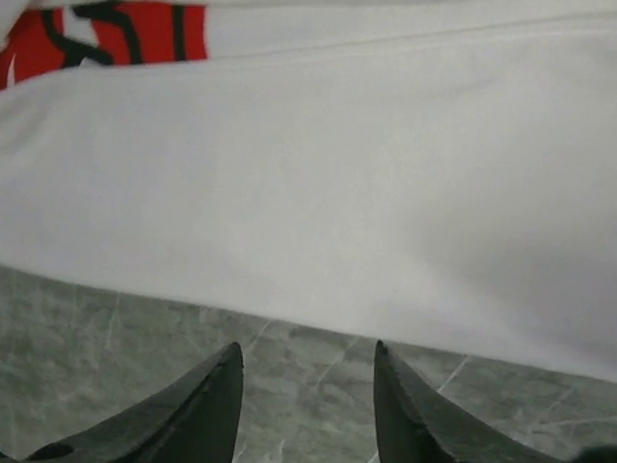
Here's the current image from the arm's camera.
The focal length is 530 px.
[request] Which way to the white cloth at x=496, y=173 from the tool tip, left or right?
[A] left
[B] right
[reply] B
[request] From the tips of the fingers, how far forward along the approach axis is the white cloth?
[A] 1.4 in
[B] 0.8 in
[C] 2.5 in
[reply] C
